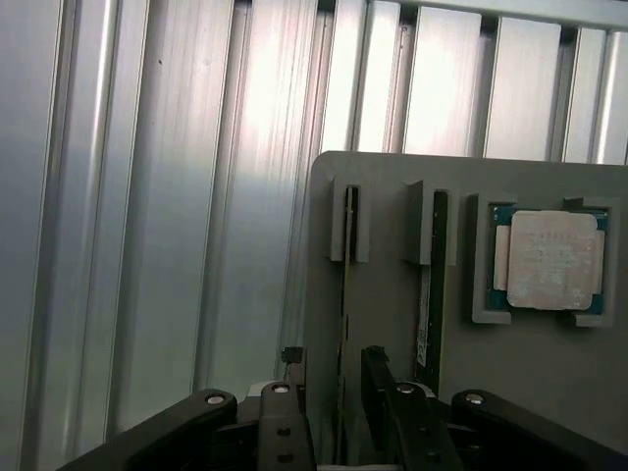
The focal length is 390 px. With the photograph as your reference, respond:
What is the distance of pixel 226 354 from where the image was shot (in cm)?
18.4

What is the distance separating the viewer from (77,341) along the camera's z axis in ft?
0.60

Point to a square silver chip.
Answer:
(549,260)

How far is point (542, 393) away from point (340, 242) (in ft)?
0.41

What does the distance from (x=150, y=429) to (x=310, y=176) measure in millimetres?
128

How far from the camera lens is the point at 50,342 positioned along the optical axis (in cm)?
18.3

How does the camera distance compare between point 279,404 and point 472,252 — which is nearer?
point 279,404

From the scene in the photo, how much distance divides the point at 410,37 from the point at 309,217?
10.1 centimetres

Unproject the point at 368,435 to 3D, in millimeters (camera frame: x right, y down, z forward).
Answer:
(26, 91, 179)

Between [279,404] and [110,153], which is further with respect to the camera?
[110,153]

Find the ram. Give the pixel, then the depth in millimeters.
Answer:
(344, 294), 163 millimeters

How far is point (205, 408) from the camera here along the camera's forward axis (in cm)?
9.3

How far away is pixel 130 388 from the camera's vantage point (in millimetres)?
183

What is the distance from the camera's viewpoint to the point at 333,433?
17.7 cm

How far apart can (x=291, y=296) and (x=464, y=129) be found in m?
0.12

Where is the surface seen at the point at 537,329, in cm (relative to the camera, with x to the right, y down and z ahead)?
(10.6, 4.2, 18.1)

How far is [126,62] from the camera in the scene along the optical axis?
0.18 metres

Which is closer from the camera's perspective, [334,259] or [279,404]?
[279,404]

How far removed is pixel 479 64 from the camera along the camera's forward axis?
0.618 ft
